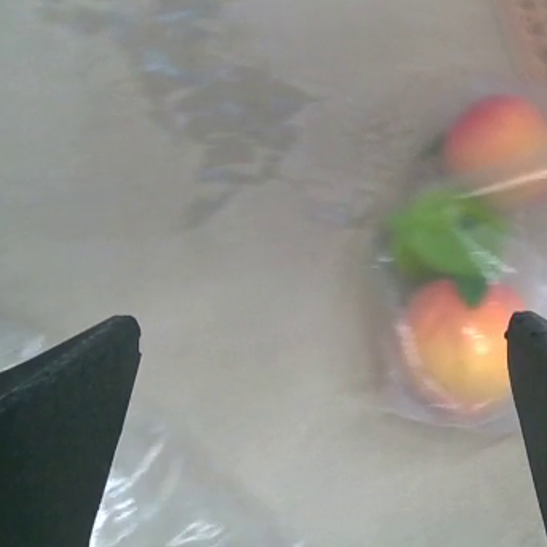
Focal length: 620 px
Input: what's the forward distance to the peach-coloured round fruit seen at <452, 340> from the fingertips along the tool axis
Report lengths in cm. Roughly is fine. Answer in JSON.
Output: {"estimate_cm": 9}
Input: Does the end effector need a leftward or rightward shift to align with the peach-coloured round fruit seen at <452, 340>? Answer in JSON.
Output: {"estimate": "right"}
